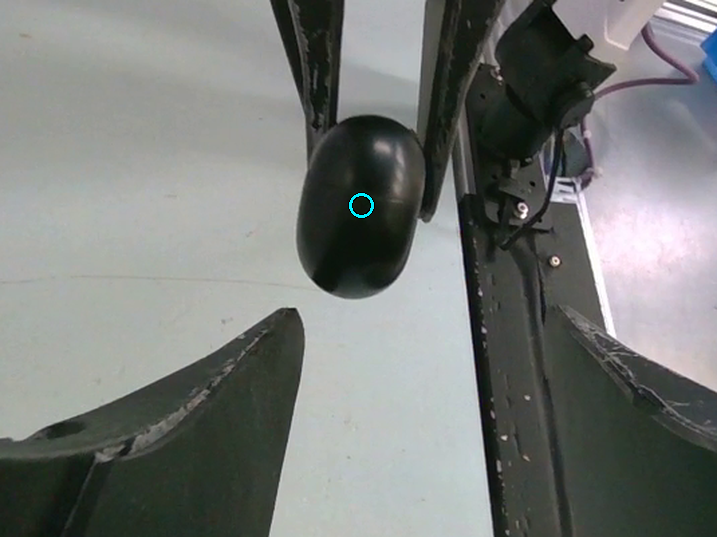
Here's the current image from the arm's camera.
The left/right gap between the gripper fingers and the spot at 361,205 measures 1.1 cm to the left.
